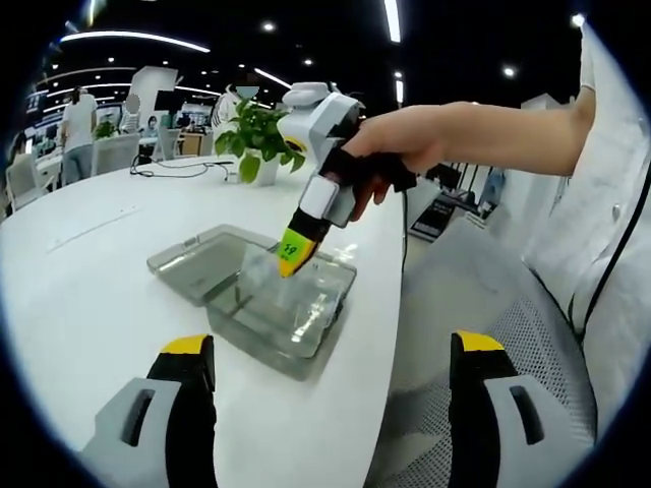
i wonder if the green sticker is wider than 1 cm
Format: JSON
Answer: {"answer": true}
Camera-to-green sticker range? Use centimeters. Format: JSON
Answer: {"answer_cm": 18.3}
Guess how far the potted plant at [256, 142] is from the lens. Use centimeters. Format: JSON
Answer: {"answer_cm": 59.8}
